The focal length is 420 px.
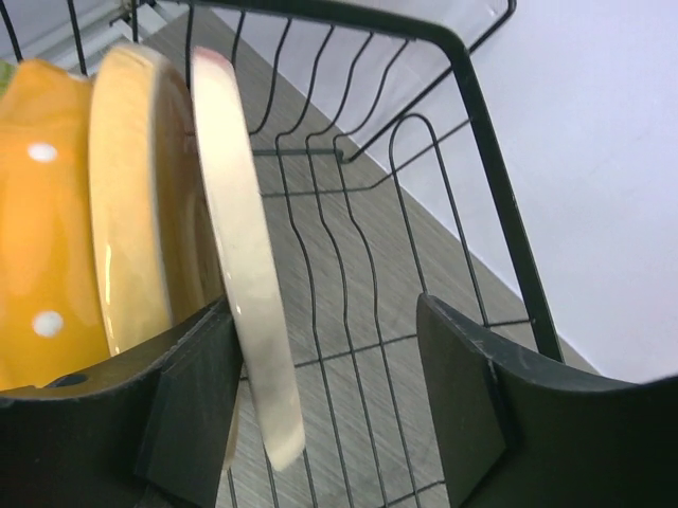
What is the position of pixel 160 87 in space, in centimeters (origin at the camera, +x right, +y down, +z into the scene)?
(-5.9, -5.5, 13.4)

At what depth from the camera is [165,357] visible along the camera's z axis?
0.293 ft

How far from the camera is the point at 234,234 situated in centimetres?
10.5

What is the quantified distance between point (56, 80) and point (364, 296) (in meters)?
0.274

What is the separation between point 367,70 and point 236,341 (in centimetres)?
26.8

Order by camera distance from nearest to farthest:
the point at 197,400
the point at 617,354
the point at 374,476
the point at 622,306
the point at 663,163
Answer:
the point at 197,400, the point at 663,163, the point at 374,476, the point at 622,306, the point at 617,354

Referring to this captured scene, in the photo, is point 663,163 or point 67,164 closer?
point 67,164

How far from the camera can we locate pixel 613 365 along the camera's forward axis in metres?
0.444

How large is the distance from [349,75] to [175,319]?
282 mm

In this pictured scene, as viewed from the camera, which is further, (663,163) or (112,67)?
(663,163)

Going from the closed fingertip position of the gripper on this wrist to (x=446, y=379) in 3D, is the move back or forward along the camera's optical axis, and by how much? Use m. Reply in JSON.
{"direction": "back", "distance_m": 0.037}

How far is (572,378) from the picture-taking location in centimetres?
7.6

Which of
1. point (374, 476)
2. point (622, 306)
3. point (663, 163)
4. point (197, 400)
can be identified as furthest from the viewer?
point (622, 306)

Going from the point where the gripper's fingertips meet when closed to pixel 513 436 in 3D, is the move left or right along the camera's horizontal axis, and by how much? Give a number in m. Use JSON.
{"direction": "right", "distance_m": 0.033}

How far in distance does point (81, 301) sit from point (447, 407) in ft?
0.331

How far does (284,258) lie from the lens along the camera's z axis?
0.340 metres

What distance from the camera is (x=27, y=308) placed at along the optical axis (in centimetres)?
10.3

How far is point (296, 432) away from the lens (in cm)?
12.4

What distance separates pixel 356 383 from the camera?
34.0cm

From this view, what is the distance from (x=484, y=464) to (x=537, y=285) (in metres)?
0.177

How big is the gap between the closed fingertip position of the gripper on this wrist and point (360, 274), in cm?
21.9

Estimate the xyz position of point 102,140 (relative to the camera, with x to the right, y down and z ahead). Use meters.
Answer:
(-0.068, -0.033, 0.118)

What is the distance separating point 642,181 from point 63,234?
329mm

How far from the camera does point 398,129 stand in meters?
0.358

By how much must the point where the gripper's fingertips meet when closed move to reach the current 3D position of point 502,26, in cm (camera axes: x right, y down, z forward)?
(10.3, -15.9, 10.4)

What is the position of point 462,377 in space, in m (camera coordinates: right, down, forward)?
(0.029, 0.029, 0.098)

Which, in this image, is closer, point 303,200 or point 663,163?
point 663,163
